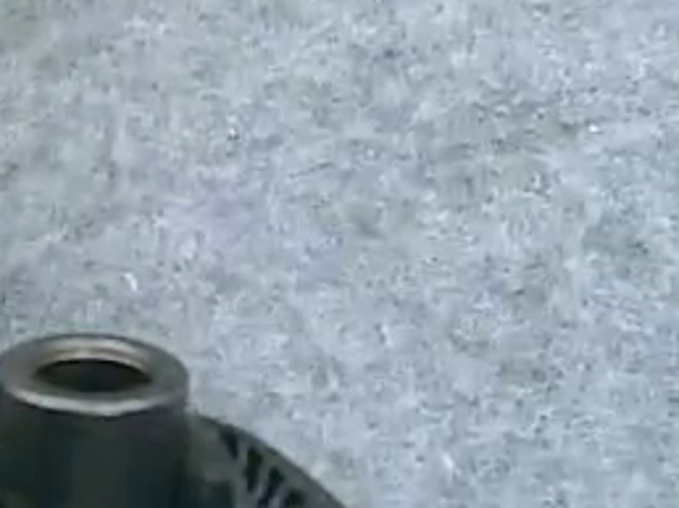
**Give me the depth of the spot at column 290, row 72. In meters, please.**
0.235 m

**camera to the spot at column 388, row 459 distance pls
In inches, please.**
8.1 in

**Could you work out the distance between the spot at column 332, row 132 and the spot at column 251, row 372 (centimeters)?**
5.0 cm

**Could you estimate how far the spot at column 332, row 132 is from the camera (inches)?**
9.1 in

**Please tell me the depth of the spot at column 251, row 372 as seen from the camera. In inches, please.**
8.4 in

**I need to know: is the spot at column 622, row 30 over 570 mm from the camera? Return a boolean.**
False

